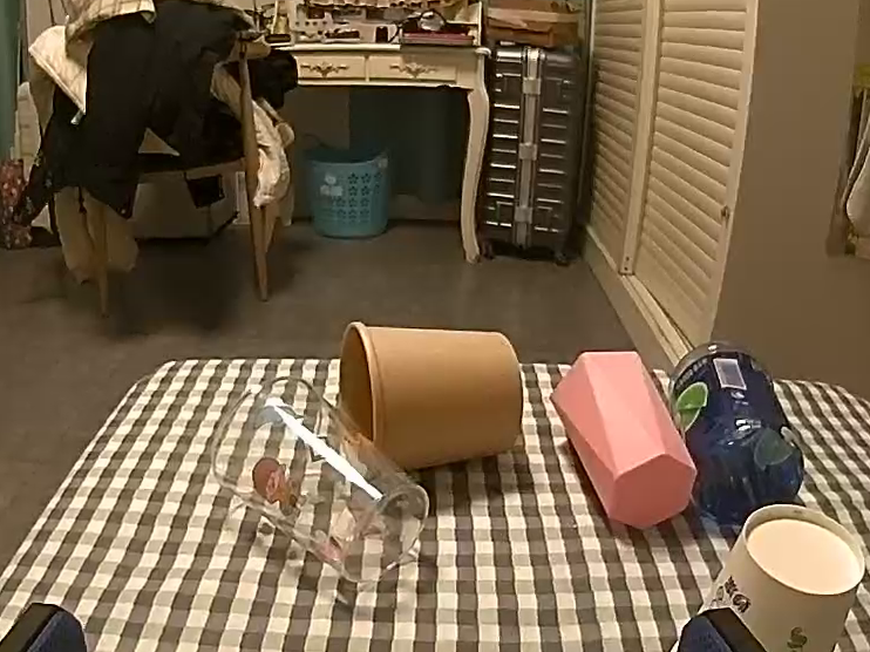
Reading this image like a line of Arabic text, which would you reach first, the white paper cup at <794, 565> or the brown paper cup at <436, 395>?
the white paper cup

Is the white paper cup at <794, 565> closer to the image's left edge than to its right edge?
no

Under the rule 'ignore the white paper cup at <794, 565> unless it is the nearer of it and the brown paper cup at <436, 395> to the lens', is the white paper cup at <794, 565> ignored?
no

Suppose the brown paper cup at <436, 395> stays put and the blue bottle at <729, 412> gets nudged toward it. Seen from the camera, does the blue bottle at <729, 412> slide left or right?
left

